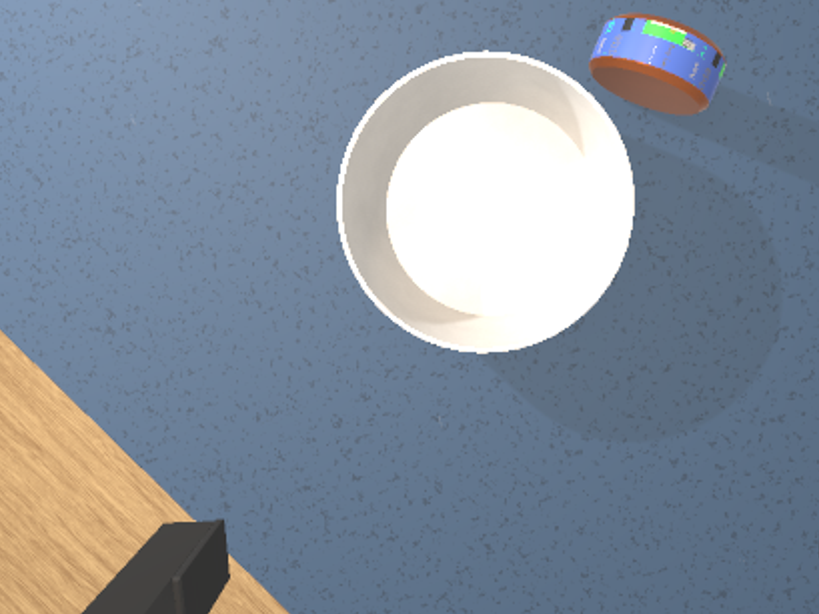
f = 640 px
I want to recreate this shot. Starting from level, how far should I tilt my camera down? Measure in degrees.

78

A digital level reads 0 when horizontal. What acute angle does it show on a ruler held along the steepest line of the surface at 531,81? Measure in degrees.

82

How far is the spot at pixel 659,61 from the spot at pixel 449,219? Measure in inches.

7.3

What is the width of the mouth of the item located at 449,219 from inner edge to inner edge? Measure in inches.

7.4

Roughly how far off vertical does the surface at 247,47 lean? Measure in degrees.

90

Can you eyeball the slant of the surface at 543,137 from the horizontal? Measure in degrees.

0

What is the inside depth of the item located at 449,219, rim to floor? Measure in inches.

3.0

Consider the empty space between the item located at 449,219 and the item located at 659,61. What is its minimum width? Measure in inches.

0.9

